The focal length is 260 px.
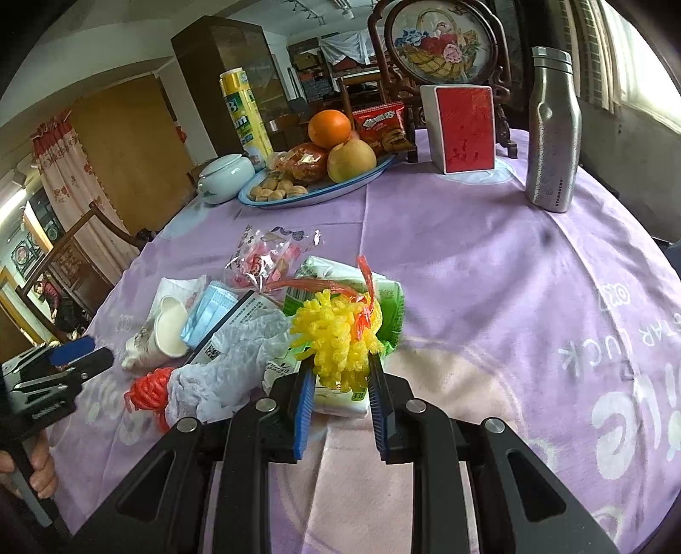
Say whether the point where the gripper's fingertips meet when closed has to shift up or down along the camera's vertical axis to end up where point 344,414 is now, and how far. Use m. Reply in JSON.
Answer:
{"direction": "down", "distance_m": 0.036}

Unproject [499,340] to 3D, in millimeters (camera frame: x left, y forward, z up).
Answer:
(-111, 160, -35)

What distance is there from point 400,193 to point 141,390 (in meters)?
0.366

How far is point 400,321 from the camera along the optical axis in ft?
0.573

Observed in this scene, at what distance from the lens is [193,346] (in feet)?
0.634

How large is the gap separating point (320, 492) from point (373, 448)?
0.141ft

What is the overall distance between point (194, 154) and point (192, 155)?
31mm

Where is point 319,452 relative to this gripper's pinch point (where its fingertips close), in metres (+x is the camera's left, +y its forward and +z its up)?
(0.015, 0.011, -0.064)

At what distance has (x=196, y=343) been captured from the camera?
193 mm

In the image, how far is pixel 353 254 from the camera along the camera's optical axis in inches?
10.57

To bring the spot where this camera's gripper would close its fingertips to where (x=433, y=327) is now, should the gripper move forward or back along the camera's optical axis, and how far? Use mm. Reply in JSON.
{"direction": "forward", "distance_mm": 54}

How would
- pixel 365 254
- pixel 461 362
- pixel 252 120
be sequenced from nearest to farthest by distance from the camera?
pixel 461 362 < pixel 365 254 < pixel 252 120

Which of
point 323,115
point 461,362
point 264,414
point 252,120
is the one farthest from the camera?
point 252,120

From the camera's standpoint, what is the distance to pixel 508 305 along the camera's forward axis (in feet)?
0.579

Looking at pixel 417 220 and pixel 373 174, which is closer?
pixel 417 220

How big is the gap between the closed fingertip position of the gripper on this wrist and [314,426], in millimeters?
60

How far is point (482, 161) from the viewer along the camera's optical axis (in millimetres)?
338

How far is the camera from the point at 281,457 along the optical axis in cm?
6.3

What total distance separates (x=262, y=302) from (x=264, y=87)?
3522mm

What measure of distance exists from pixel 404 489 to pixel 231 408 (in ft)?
0.375

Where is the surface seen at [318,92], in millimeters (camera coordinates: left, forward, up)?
(430, 3711, 3550)

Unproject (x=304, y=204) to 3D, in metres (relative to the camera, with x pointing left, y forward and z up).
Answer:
(0.056, 0.375, 0.128)

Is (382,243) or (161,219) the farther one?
(161,219)

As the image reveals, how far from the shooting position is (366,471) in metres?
0.126

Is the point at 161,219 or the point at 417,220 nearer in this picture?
the point at 417,220

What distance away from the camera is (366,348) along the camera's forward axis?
111 millimetres

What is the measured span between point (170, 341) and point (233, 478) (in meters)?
0.209
